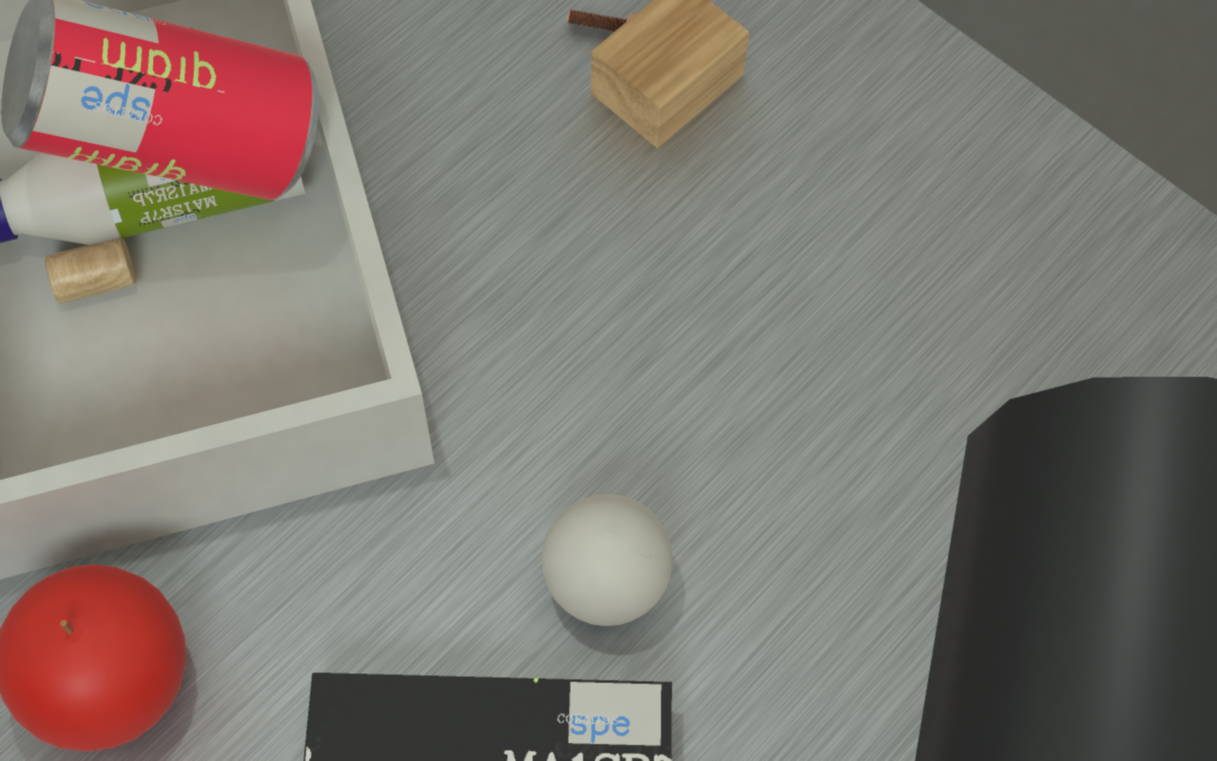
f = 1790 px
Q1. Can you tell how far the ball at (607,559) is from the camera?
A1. 75 centimetres.

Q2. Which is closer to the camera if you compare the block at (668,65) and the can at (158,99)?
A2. The can.

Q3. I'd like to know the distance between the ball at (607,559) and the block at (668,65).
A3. 27 centimetres.

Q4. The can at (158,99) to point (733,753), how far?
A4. 37 centimetres.

